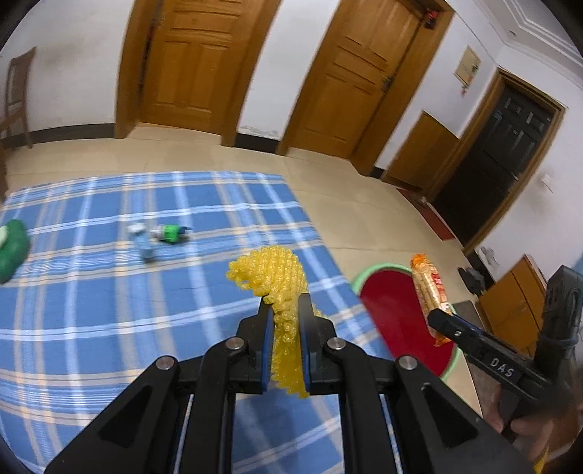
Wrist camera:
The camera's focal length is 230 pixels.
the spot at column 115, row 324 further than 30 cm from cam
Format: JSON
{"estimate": false}

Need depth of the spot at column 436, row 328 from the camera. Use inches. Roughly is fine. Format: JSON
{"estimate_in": 7}

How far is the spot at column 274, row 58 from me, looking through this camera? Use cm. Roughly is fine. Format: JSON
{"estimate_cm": 121}

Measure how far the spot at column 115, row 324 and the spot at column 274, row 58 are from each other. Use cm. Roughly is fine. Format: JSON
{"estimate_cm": 166}

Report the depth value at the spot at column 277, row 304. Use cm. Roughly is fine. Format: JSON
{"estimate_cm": 10}

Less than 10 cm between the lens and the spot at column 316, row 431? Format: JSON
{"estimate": false}

